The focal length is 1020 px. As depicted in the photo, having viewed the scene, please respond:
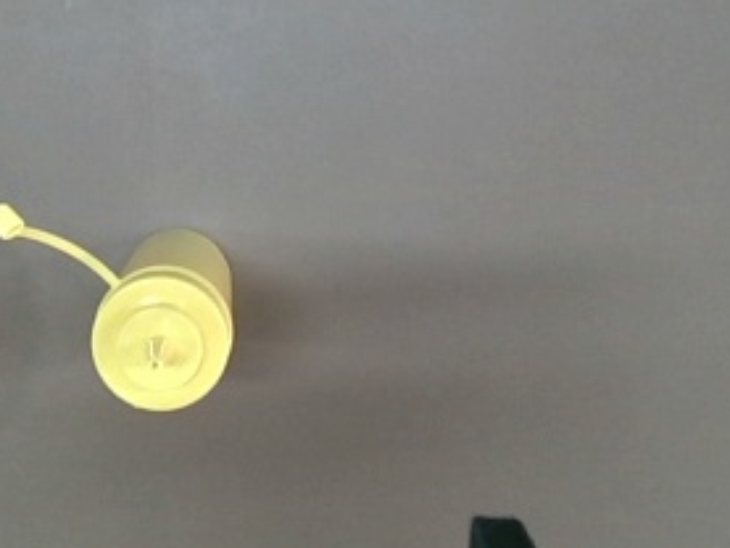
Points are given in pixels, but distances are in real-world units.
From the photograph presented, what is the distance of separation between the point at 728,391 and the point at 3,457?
0.443 metres

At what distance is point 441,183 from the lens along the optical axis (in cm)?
61.5

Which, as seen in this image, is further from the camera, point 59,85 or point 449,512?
point 449,512

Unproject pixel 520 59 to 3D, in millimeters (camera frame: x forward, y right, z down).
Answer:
(607, 91, -128)

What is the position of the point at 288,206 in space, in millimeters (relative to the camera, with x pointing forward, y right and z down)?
(608, -47, -41)

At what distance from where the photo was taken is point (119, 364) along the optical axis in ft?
1.460

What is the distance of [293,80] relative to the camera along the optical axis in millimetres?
595

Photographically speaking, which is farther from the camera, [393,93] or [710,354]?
[710,354]

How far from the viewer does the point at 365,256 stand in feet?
2.027

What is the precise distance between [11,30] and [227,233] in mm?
176

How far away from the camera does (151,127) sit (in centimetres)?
59.1

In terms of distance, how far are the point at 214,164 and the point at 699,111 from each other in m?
0.289

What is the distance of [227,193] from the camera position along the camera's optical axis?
603 millimetres

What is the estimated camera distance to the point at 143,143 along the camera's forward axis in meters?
0.592

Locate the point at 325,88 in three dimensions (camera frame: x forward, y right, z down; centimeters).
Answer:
(59.8, -2.4, -11.0)

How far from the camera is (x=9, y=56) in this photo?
575mm

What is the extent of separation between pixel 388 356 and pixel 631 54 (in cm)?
23.0

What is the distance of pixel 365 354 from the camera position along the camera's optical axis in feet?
2.060

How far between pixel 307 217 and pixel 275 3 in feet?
0.419

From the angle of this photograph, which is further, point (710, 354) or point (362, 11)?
point (710, 354)

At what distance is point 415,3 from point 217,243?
184 mm
